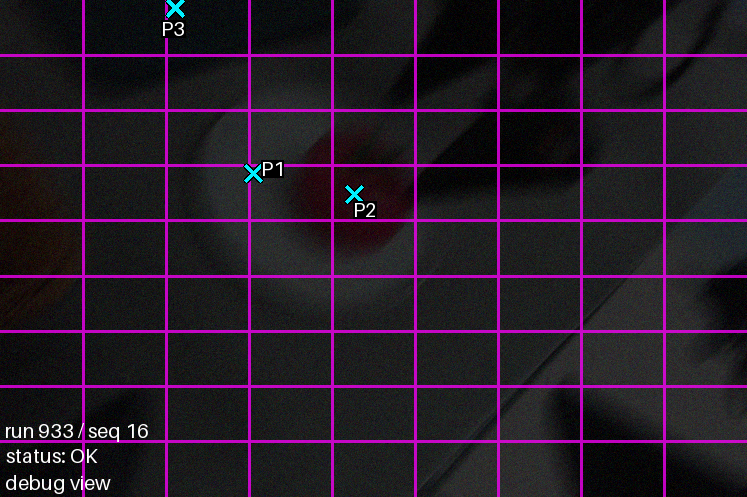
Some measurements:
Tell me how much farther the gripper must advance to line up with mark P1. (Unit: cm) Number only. 30.7
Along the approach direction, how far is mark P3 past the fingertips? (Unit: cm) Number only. 39.8
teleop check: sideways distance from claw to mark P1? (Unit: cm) 7.1 to the left
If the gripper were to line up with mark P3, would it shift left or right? left
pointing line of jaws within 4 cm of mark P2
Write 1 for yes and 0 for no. 1
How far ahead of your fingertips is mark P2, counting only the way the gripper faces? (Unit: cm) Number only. 25.8
